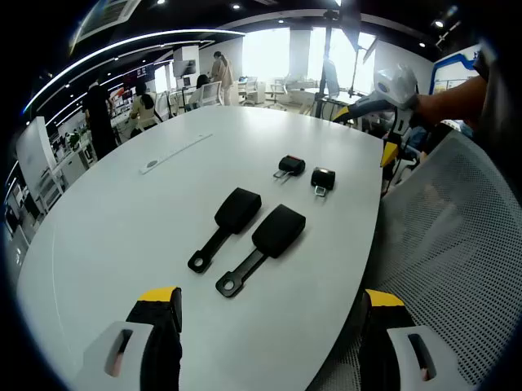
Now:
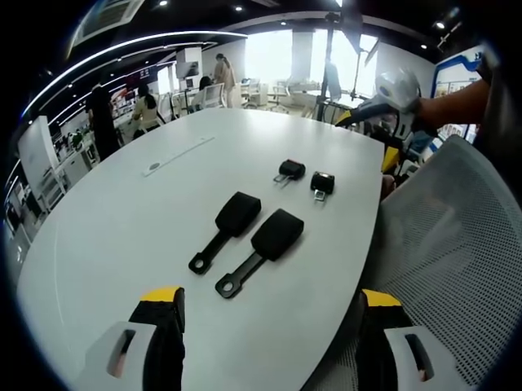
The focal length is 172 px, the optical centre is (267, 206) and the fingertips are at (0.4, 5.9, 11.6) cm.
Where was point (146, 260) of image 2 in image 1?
[143, 257]
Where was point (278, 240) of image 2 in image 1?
[279, 236]
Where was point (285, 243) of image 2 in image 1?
[287, 240]
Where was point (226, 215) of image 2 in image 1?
[225, 211]
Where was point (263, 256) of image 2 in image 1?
[264, 253]
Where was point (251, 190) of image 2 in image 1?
[251, 186]
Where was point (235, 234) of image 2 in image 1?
[235, 231]
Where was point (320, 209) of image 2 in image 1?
[321, 205]
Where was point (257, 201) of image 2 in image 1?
[257, 197]
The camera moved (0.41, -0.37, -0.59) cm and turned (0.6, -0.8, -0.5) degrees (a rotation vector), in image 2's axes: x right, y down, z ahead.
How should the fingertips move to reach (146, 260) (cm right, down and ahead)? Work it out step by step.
Same point in image 1: (143, 257)
Lens distortion: too large to triangulate
Depth by eye ≈ 21.2 cm
Right of the camera ≈ -19.1 cm
Down from the camera ≈ 8.6 cm
From the fingertips = (right, down, depth) - fingertips = (-19.1, 8.6, 21.2) - (0.4, 5.9, 11.6) = (-19.5, 2.7, 9.6) cm
Between the fingers? no
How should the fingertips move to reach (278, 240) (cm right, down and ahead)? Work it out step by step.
Same point in image 1: (279, 236)
Lens distortion: small
Corrected for the turn = (279, 236) rotated by (-0.6, 0.8, 0.5) degrees = (281, 238)
Shift in x = 281 - 278 = 3 px, too small to triangulate
Depth by eye ≈ 22.8 cm
Right of the camera = (x - centre x) * depth / focal length = (278 - 267) * 22.8 / 172 = 1.5 cm
Down from the camera = (y - centre y) * depth / focal length = (240 - 206) * 22.8 / 172 = 4.5 cm
From the fingertips = (right, down, depth) - fingertips = (1.5, 4.5, 22.8) - (0.4, 5.9, 11.6) = (1.1, -1.4, 11.2) cm
Between the fingers? no
